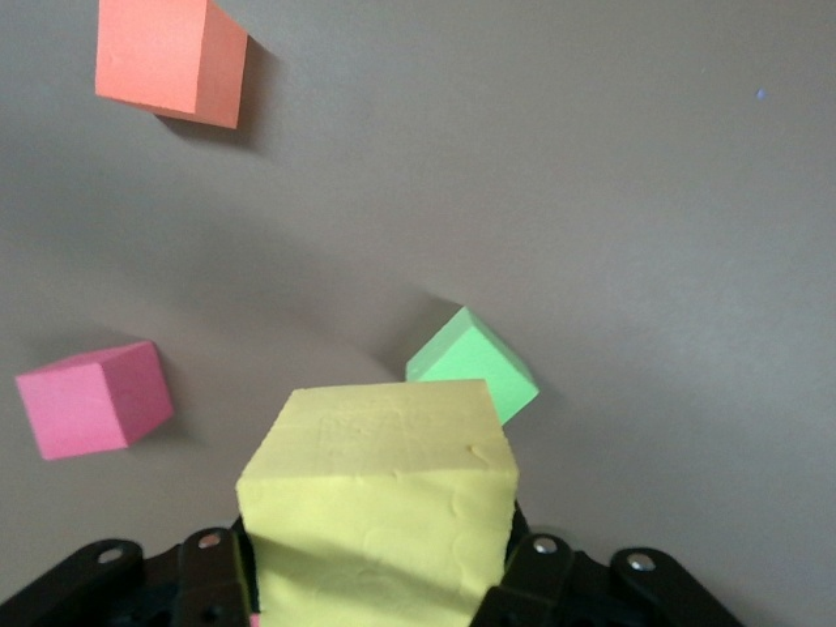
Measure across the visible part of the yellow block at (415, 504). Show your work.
Actual size: about 6.2 cm
Edge pixels: (241, 510), (513, 502)
Size in pixels = sqrt((513 - 241)^2 + (510 - 502)^2) = 272 px
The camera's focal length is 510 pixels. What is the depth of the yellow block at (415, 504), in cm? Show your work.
Depth = focal length * actual size / size in pixels = 510 * 6.2 / 272 = 11.6 cm
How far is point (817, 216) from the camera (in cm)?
33.9
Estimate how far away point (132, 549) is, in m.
0.109
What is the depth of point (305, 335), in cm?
37.1
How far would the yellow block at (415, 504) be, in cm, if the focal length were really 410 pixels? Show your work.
Depth = focal length * actual size / size in pixels = 410 * 6.2 / 272 = 9.3 cm
